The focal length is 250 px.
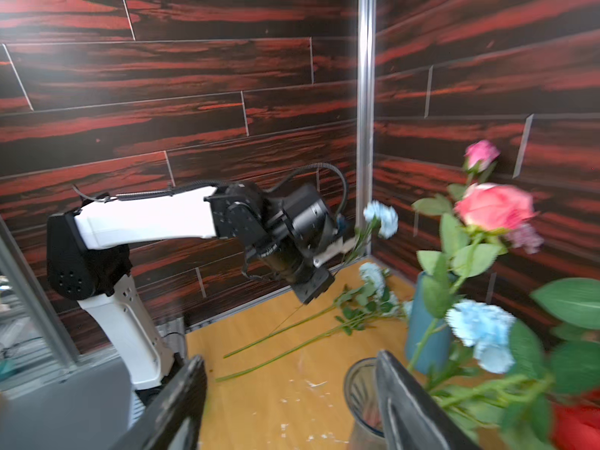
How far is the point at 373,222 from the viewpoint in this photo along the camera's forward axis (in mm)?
489

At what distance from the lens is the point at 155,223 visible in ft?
1.093

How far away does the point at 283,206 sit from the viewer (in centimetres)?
35.8

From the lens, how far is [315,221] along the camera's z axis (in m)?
0.349

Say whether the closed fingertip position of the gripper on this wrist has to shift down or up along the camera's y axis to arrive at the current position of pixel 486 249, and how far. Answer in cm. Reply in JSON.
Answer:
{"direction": "up", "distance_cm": 2.2}

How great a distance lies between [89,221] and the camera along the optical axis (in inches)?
12.48

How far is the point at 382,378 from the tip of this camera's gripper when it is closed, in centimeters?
3.4

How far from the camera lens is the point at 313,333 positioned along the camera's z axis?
2.364ft

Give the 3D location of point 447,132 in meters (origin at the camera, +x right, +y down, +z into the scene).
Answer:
(0.371, -0.220, 0.661)

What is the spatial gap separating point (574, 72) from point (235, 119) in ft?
2.262

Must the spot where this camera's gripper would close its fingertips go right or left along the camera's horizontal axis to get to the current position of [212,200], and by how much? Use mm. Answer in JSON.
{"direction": "left", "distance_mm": 113}

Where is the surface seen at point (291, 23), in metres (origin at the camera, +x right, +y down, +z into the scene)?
(-0.025, -0.524, 0.695)

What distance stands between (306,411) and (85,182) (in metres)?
0.710

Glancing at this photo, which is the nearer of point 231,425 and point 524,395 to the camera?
point 524,395

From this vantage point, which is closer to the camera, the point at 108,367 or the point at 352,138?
the point at 108,367

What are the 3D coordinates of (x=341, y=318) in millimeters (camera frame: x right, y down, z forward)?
(119, 251, 738)

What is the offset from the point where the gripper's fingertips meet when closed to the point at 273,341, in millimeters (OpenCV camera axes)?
(-70, 253, 611)

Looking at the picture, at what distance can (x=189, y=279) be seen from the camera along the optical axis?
782mm

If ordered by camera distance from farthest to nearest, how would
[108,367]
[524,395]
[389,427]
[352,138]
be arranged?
[352,138] → [108,367] → [524,395] → [389,427]

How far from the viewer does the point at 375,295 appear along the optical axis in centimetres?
78.8

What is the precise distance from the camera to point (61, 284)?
0.336 meters

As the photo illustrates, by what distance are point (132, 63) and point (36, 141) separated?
0.264 meters

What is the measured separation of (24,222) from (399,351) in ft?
3.106

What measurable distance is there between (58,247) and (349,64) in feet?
2.827

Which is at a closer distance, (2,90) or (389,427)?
(389,427)

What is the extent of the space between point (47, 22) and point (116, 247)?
486 mm

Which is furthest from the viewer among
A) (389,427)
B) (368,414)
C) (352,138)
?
(352,138)
